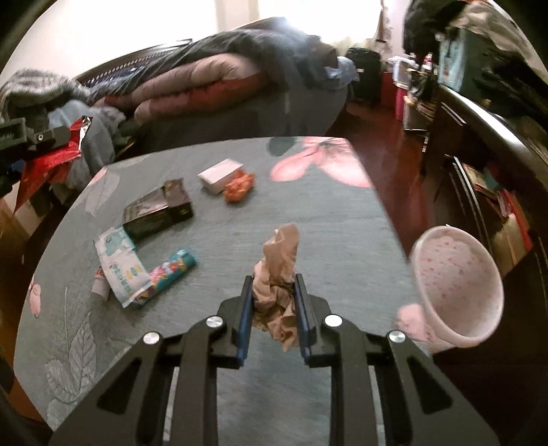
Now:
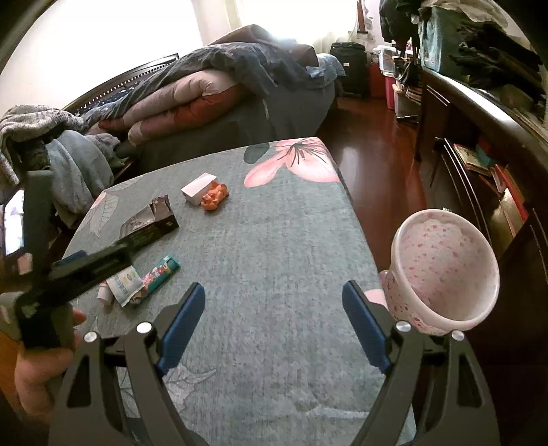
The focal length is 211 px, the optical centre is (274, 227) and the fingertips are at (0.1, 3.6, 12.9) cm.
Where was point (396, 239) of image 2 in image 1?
[415, 253]
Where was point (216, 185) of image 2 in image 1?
[242, 174]
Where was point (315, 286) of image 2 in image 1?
[359, 298]
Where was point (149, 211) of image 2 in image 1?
[159, 194]
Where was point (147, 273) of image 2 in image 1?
[156, 268]
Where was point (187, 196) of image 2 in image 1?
[205, 182]
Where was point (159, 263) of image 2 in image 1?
[171, 257]
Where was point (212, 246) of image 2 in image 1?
[238, 243]
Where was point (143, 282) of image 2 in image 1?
[151, 278]
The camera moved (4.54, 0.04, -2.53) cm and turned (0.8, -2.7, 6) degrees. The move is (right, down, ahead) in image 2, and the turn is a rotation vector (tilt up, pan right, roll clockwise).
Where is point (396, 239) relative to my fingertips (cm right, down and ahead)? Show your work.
Match in image 1: (415, 253)
Lens distortion: too large to triangulate
Depth by eye ≈ 28.0 cm
Right of the camera ≈ 18.3 cm
Down from the camera ≈ 1.7 cm
From the fingertips = (right, down, depth) - fingertips = (18.3, 1.7, 28.0) - (0.1, 3.6, 12.9) = (18.2, -1.9, 15.1) cm
Is that point where the fingertips would close? no
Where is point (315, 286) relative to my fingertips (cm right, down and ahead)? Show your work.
Match in image 1: (359, 298)
Lens distortion: too large to triangulate
Depth by eye ≈ 17.6 cm
Right of the camera ≈ 3.5 cm
Down from the camera ≈ 5.1 cm
From the fingertips = (right, down, depth) - fingertips = (3.5, 5.1, 17.6) - (0.1, 3.6, 12.9) = (3.4, 1.5, 4.7) cm
Is that point where the fingertips would close? no
